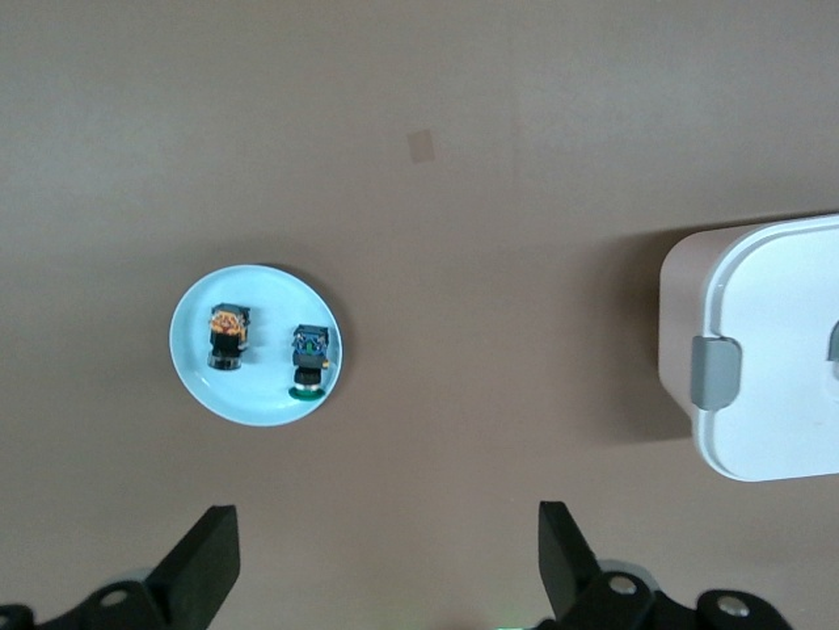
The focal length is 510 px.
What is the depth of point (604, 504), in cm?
63.8
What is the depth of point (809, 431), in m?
0.442
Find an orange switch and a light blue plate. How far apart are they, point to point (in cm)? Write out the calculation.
Orange switch: at (227, 337), depth ≈ 52.7 cm
Light blue plate: at (262, 397), depth ≈ 57.7 cm
Difference in the image plane ≈ 7.2 cm
Depth difference = 57.7 - 52.7 = 5.0 cm
Distance = √(difference in the image plane² + depth difference²) = √(7.2² + 5.0²) = 8.8 cm
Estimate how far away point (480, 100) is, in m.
0.500
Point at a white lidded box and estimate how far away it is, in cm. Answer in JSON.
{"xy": [772, 349], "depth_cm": 41.8}
